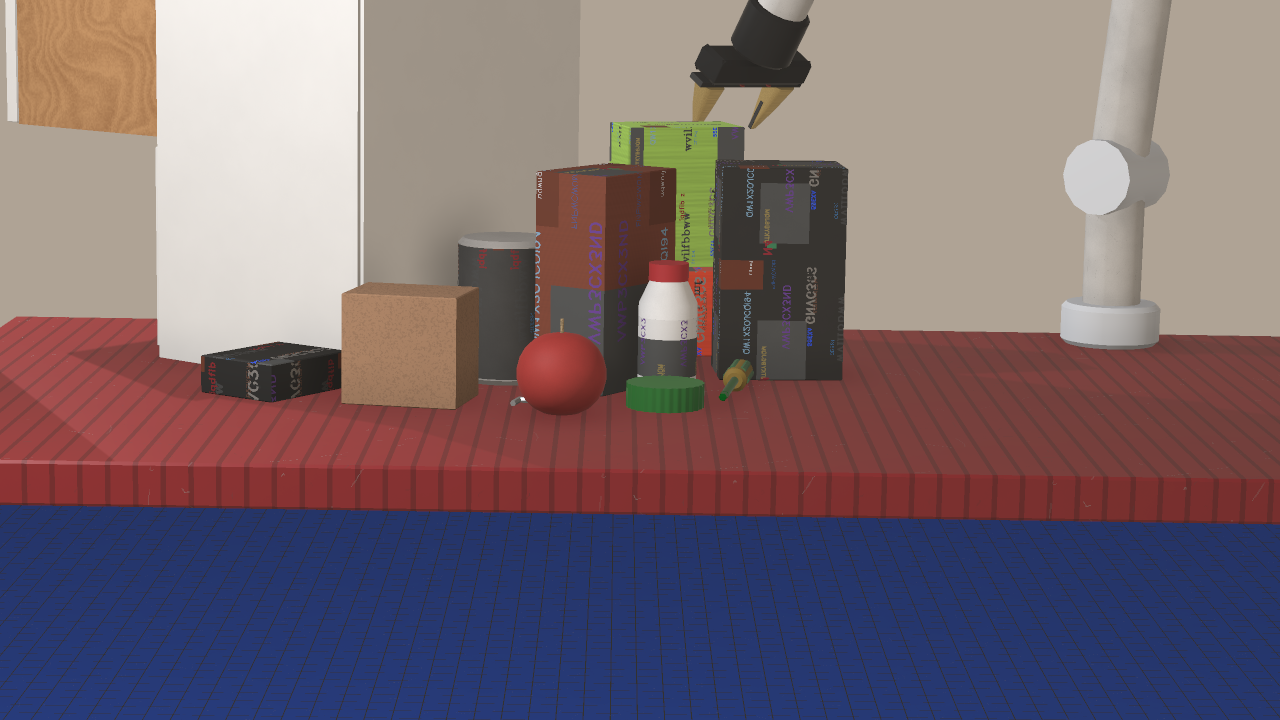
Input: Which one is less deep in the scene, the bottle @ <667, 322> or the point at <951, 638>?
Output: The bottle @ <667, 322> is nearer the lens.
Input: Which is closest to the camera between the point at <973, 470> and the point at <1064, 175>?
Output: The point at <973, 470> is in front.
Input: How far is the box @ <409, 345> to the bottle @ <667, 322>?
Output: It's about 0.20 m.
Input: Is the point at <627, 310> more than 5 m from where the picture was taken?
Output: No.
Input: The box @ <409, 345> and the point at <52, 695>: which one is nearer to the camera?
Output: The box @ <409, 345> is the nearer one.
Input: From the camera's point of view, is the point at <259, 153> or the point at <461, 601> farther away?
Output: The point at <461, 601> is more distant.
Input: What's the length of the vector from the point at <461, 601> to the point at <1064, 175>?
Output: Estimated: 2.62 m.
